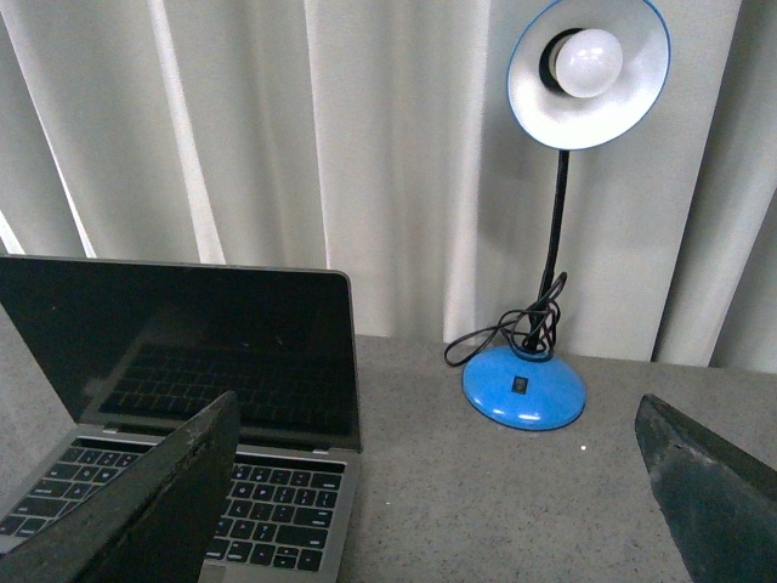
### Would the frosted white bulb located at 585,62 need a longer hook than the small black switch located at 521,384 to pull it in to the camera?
No.

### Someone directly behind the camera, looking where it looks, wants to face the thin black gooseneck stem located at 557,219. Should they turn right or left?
Right.

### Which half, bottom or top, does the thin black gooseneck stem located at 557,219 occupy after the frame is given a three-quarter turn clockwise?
Top.

